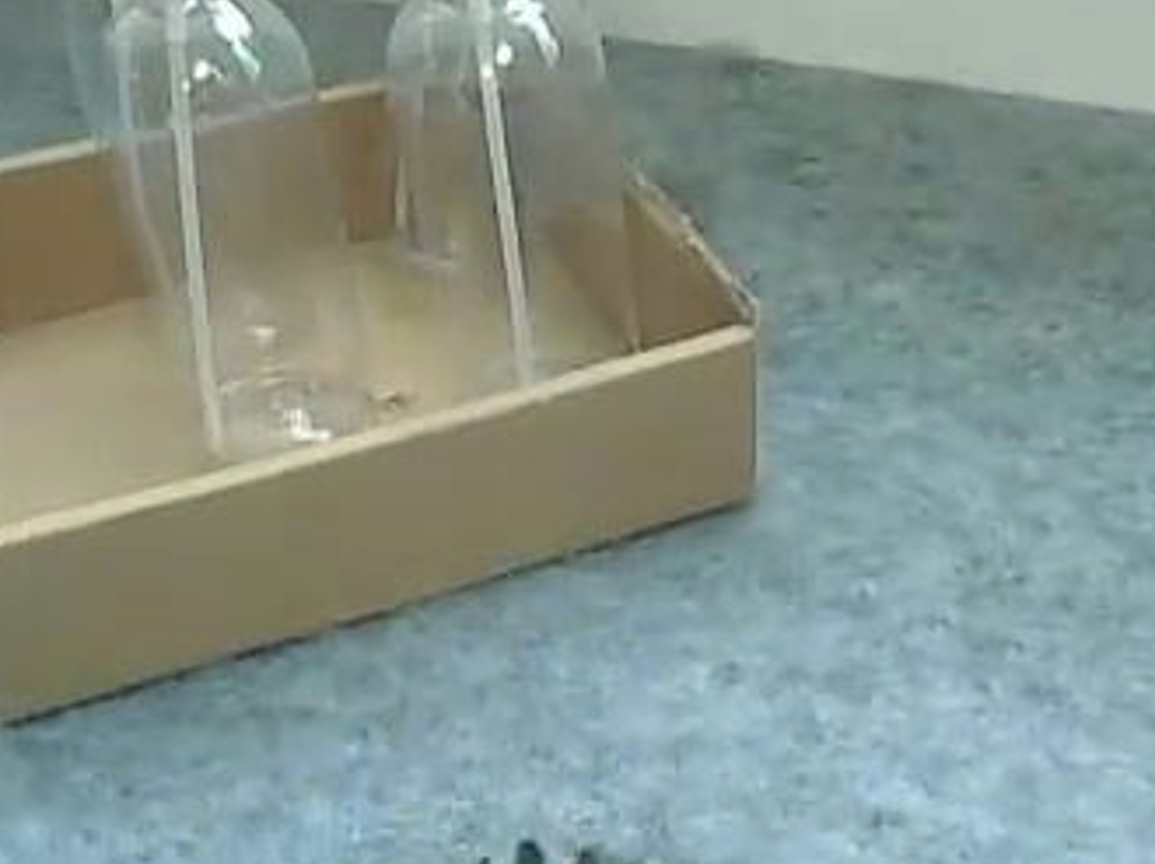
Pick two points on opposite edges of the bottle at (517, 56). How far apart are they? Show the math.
Physical size ≈ 3.9 cm
Edge pixels: (389, 69), (598, 49)
Size in the image = √((598 − 389)² + (69 − 49)²) = 210 px
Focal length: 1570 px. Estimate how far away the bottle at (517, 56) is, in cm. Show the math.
Depth = focal length × physical size / size in the image = 1570 × 3.9 / 210 = 29.2 cm
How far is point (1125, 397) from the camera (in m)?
0.337
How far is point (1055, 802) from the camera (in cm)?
25.4
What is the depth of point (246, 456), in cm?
33.7
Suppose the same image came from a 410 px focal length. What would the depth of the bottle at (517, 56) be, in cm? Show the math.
Depth = focal length × physical size / size in the image = 410 × 3.9 / 210 = 7.6 cm
